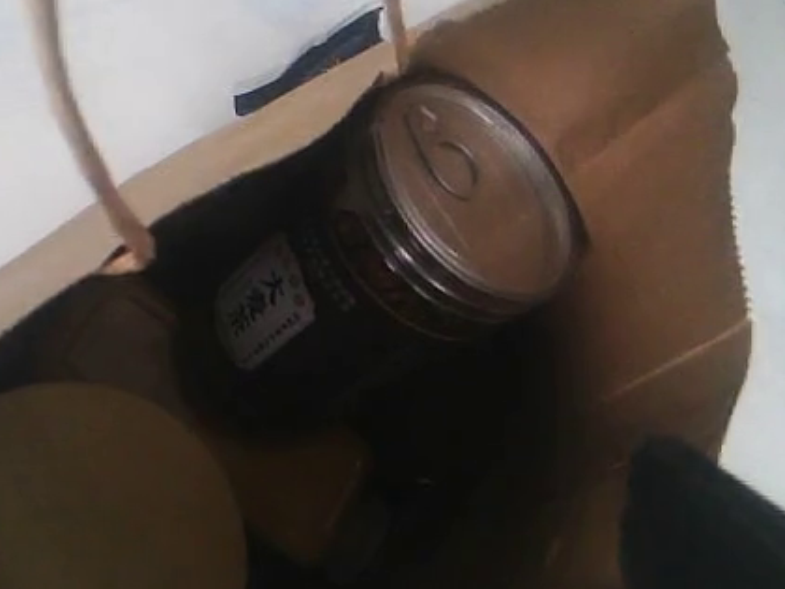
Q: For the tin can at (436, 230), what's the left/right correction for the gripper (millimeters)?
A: Right: 34 mm
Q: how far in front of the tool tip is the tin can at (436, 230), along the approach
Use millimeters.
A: Approximately 120 mm
